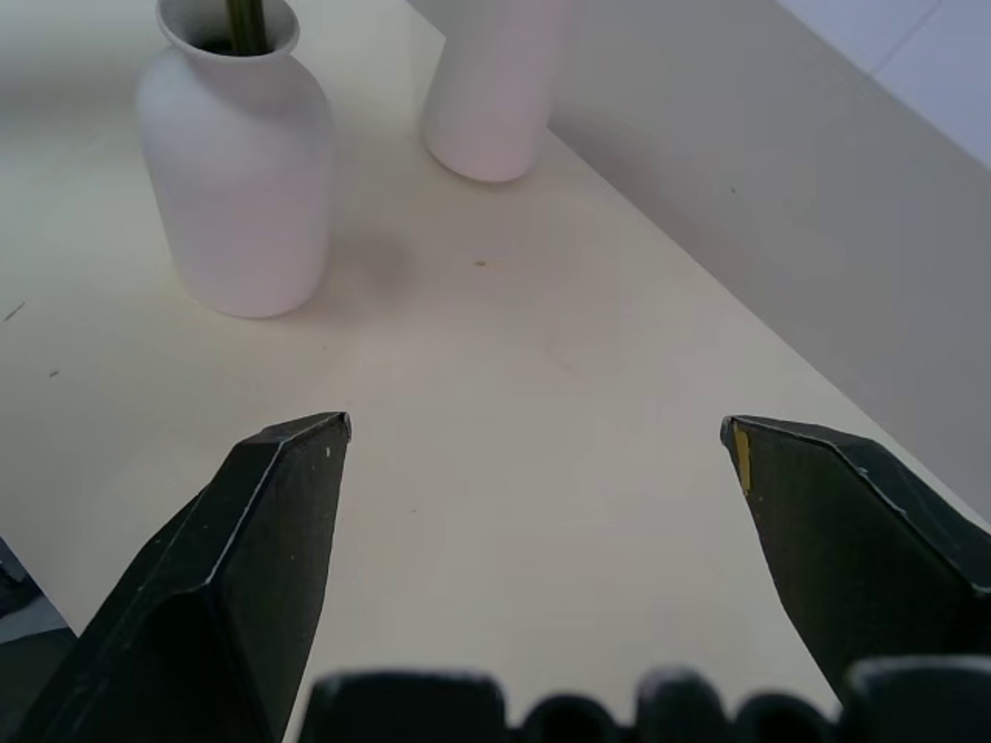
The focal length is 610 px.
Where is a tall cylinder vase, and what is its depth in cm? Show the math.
Position in the image: (236, 127)
Endpoints: (146, 158), (330, 158)
Span in pixels = 330 - 146 = 184 px
True span ≈ 7.1 cm
Depth = focal length · true span / span in pixels = 610 · 7.1 / 184 = 23.5 cm
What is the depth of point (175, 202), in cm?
24.1
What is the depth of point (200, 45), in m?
0.226
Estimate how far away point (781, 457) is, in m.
0.088
